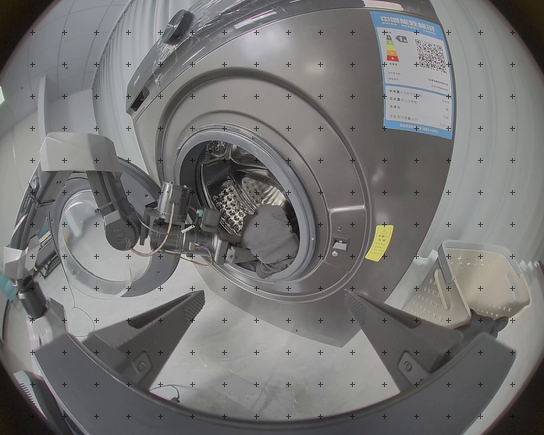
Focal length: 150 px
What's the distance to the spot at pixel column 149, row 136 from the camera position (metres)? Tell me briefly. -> The spot at pixel column 149, row 136 sits about 0.259 m away.
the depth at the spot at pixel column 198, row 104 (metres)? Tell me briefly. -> The spot at pixel column 198, row 104 sits about 0.175 m away.
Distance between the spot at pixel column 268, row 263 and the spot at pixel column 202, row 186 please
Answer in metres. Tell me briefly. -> I get 0.265 m.
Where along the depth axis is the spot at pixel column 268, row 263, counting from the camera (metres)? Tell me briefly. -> Around 0.299 m.
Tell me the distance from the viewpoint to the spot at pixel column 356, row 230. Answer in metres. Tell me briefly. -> The spot at pixel column 356, row 230 sits about 0.165 m away.
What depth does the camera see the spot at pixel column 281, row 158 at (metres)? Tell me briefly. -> Depth: 0.165 m.
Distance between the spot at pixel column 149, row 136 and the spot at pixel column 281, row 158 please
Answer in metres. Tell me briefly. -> It's about 0.327 m.
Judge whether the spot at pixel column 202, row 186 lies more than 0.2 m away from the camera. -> Yes.
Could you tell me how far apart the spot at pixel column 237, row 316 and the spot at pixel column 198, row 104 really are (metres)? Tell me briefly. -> I get 0.675 m.
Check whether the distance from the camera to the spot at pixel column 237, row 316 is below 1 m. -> Yes.
